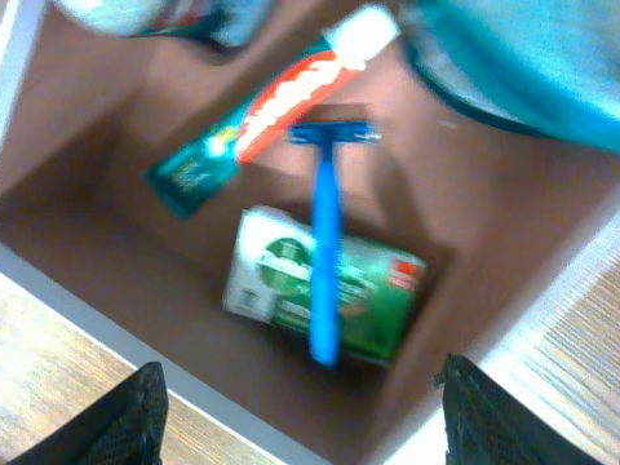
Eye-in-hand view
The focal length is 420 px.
The distance between the lens and the spot at (342, 291) is 0.207 m.
Along the camera's viewing axis, the spot at (501, 381) is 0.236 m out.
The spot at (368, 324) has a depth from the camera of 0.211 m.
